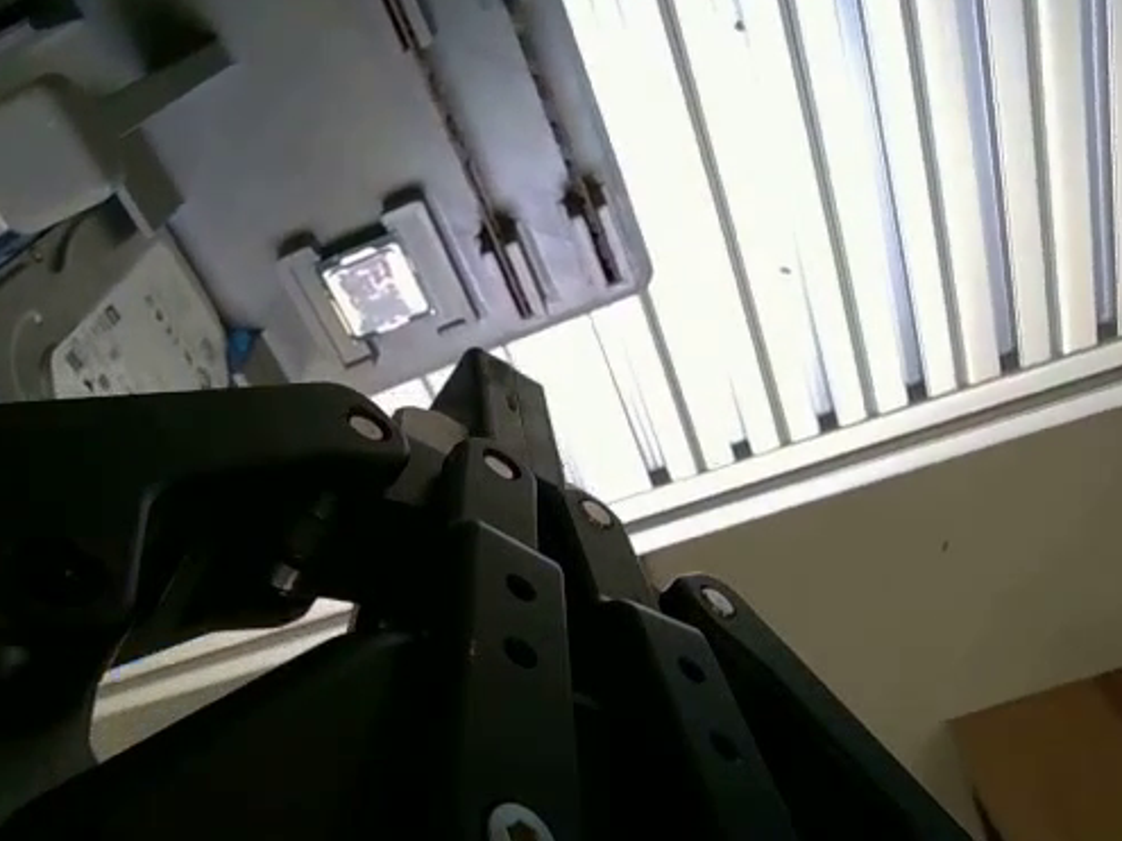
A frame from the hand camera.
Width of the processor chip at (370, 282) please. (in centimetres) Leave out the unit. 3.4
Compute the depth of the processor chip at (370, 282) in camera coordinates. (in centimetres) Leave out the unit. 35.2
